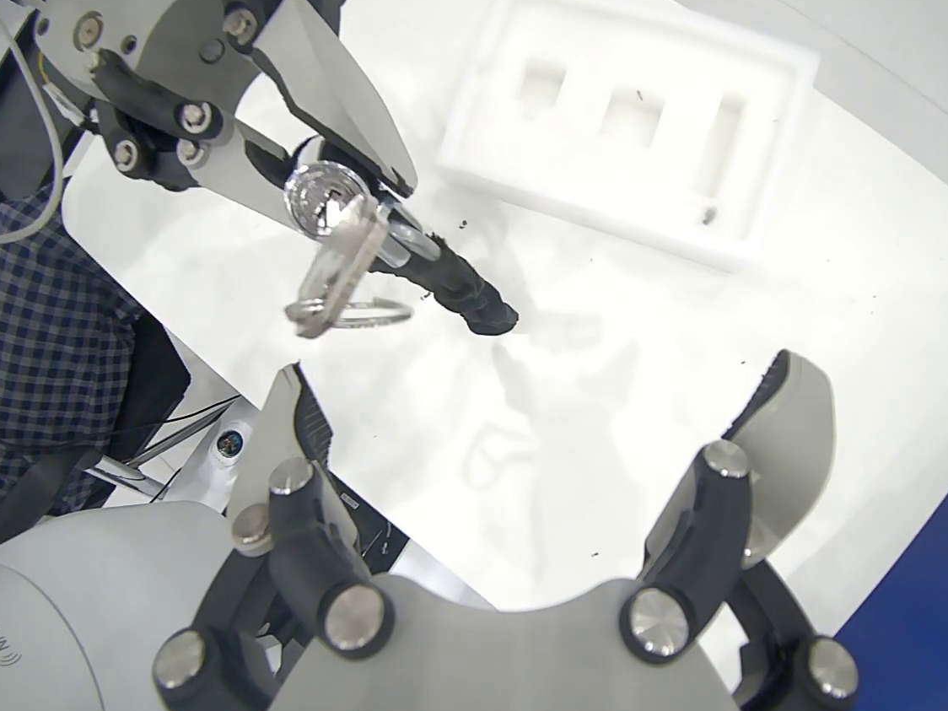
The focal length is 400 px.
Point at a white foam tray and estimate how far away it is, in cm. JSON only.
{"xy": [641, 121], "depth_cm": 37.2}
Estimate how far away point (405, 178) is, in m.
0.12
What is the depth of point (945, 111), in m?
0.87
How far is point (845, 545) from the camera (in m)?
0.36
